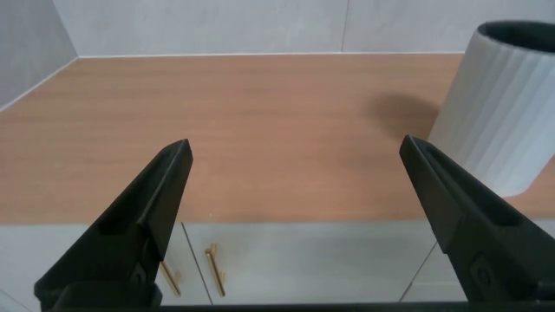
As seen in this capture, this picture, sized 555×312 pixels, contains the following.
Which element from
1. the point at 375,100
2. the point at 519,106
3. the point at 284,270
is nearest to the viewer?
the point at 519,106

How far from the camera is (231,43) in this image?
31.18 inches

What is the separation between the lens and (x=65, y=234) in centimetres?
36.7

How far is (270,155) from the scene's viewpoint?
453mm

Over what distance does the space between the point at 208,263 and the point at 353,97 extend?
43.9 cm

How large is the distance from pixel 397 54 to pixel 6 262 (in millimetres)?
981

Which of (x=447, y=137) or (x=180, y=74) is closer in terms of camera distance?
(x=447, y=137)

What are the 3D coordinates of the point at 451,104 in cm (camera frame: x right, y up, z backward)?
(23.6, 7.3, -37.2)

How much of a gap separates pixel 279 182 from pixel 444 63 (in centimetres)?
65.5

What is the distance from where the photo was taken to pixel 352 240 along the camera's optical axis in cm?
41.1

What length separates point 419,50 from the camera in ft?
2.67

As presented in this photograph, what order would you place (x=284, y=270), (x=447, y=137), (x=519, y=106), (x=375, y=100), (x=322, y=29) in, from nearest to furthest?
(x=519, y=106)
(x=447, y=137)
(x=284, y=270)
(x=375, y=100)
(x=322, y=29)

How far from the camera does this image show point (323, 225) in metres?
0.37

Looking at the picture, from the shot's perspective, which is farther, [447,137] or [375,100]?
[375,100]

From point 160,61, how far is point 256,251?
611 millimetres

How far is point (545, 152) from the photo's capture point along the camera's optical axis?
329 millimetres

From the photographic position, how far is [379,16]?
29.56 inches

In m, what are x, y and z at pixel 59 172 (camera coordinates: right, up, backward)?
(-0.332, -0.022, -0.423)

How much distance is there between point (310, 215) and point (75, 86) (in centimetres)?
64.6

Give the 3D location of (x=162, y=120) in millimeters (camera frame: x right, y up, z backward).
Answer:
(-217, 72, -534)

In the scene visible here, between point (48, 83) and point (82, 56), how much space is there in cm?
18.1

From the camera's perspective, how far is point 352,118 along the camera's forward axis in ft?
1.77

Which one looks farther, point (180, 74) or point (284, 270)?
point (180, 74)
